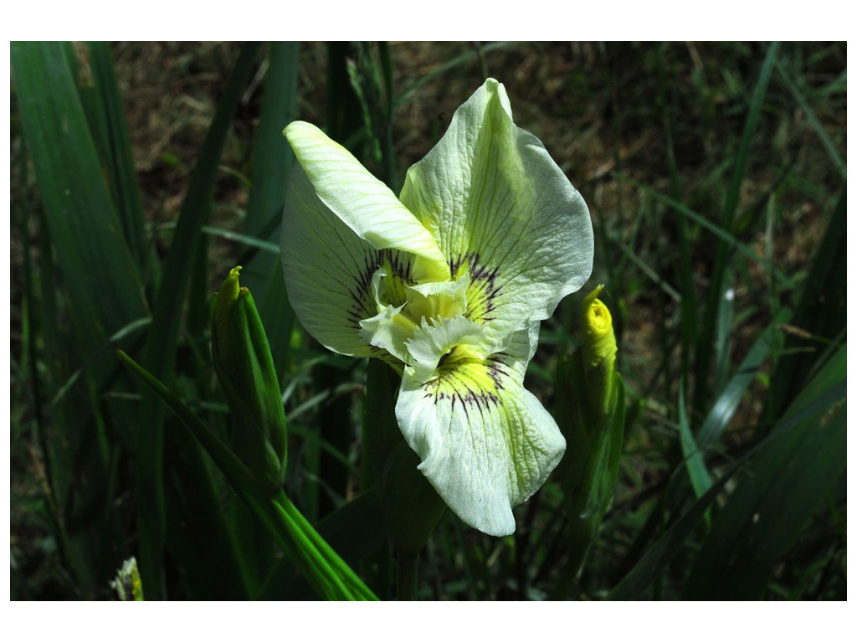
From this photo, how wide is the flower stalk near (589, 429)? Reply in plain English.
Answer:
1.8 centimeters or so.
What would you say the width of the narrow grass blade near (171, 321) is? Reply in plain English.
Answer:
Somewhere near 1.6 centimeters.
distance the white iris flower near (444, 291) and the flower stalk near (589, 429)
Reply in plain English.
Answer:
Roughly 6.9 centimeters in a straight line.
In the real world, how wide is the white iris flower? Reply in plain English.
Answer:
I'd say 9.6 centimeters.
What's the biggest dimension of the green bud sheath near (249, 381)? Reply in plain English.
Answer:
Roughly 5.7 centimeters.
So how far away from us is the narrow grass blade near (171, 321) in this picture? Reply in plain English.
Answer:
Approximately 39.7 centimeters.
